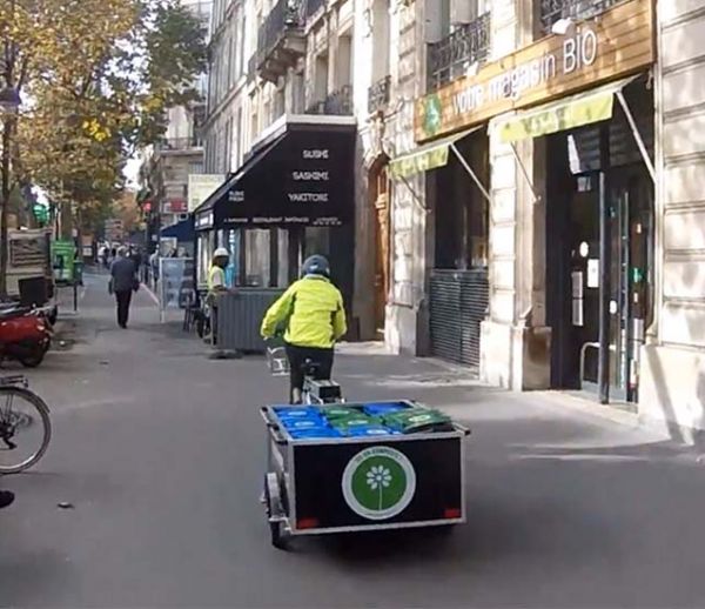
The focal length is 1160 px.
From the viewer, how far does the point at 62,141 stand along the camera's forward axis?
25594mm

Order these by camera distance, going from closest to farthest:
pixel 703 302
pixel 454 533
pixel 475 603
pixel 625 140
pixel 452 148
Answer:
pixel 475 603 < pixel 454 533 < pixel 703 302 < pixel 625 140 < pixel 452 148

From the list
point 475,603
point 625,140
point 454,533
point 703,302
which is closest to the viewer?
point 475,603

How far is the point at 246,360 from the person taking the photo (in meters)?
18.8

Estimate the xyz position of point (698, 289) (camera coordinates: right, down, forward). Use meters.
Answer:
(3.03, -0.13, 10.12)

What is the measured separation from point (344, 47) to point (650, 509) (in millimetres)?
18327

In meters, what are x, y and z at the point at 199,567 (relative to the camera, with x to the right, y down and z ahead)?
(-0.85, 1.45, 6.41)

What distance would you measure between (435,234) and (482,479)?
1004cm

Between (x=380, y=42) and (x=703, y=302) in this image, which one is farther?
(x=380, y=42)

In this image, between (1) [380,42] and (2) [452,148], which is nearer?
(2) [452,148]

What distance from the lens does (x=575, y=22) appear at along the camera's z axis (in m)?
12.4

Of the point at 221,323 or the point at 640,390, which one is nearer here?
the point at 640,390

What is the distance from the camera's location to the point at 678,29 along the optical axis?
408 inches

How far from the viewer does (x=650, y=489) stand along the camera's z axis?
834 cm

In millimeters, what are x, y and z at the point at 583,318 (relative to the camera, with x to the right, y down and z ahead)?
(2743, 161, 13758)

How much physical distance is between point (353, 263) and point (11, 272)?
10.6 m

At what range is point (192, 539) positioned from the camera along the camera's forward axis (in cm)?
702

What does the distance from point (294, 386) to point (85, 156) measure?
18.6m

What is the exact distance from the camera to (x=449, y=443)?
6.53 meters

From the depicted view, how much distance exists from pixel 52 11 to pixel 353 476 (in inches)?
661

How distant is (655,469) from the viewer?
9.05m

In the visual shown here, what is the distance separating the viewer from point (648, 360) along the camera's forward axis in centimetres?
1077

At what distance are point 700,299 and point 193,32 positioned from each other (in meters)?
42.4
